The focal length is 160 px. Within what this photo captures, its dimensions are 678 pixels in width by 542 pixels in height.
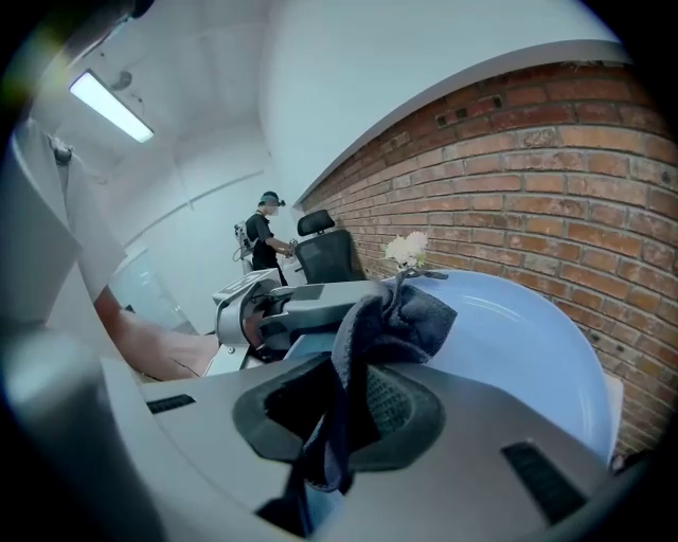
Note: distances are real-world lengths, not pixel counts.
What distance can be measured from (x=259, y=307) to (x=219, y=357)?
0.06 meters

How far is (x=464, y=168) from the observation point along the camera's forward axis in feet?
1.37

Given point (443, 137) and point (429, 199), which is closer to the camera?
point (443, 137)

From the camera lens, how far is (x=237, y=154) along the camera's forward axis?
7.175 ft

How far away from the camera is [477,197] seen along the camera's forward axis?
1.402ft

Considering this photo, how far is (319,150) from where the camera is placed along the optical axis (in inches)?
38.37

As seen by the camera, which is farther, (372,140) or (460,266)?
(372,140)

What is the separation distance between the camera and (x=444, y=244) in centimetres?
64.6

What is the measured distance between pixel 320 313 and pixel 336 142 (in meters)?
1.01

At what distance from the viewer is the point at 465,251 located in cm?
56.0

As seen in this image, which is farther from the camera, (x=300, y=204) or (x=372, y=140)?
(x=300, y=204)

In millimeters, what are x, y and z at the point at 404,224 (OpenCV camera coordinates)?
(361, -265, 834)

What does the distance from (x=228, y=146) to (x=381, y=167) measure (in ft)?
10.09

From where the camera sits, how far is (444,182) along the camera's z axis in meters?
0.52

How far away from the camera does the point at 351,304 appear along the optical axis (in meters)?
0.11

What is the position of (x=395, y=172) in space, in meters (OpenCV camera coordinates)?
(0.287, -0.510, 0.710)

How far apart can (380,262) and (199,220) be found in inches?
117.46

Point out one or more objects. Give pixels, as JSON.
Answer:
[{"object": "plate", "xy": [518, 340]}, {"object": "cloth", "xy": [387, 317]}, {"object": "person", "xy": [263, 240]}]
